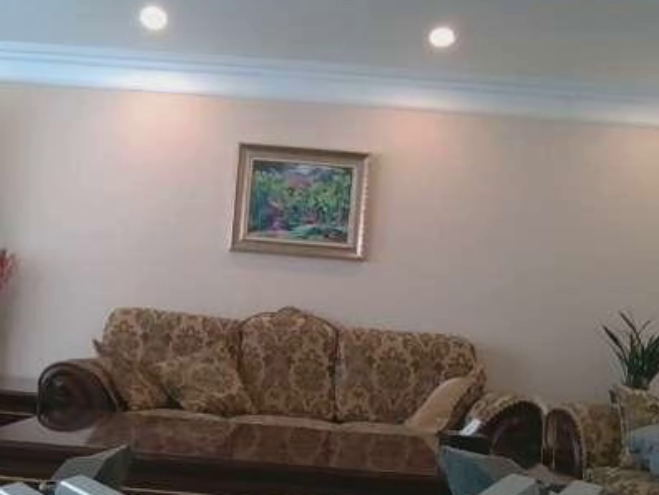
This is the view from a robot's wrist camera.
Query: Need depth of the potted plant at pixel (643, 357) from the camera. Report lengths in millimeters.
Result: Maybe 3721 mm.
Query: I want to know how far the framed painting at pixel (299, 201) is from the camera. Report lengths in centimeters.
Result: Around 397.2 cm.
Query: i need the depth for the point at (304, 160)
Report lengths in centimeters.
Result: 400.6 cm or so.
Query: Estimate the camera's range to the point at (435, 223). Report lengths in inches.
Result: 159.2 in from the camera.
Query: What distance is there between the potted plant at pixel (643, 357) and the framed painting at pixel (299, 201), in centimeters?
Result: roughly 210.6 cm
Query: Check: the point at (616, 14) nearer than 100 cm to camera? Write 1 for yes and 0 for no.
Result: 0
